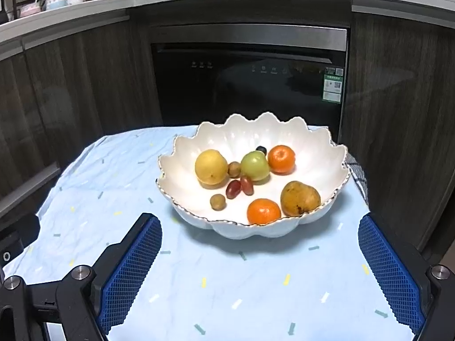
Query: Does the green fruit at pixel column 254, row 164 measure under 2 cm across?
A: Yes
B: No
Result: B: No
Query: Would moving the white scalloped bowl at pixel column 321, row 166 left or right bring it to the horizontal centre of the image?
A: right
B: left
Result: B: left
